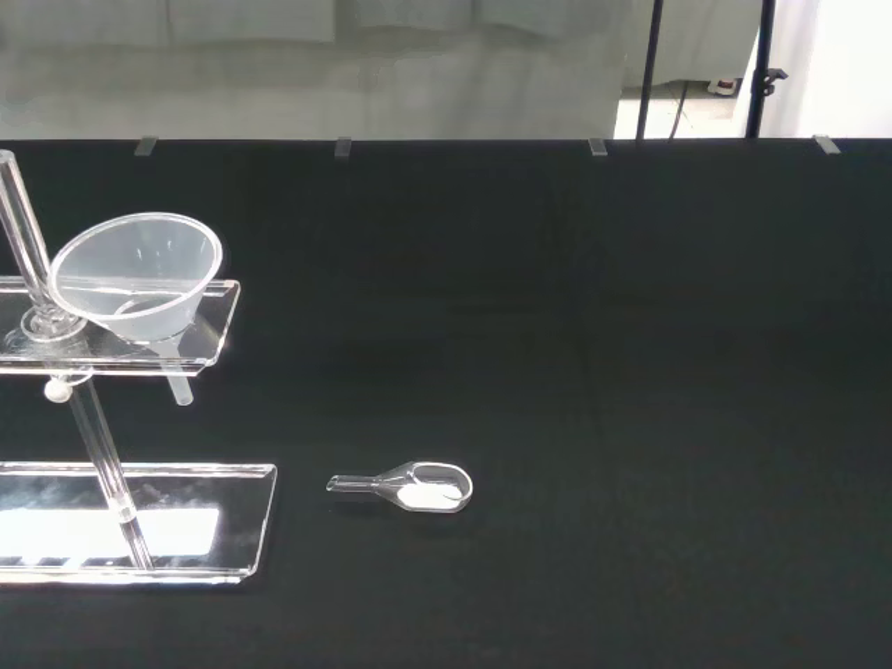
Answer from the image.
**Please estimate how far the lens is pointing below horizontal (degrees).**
40

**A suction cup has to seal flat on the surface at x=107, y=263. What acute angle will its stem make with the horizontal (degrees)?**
25

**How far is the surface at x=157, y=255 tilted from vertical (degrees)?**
25

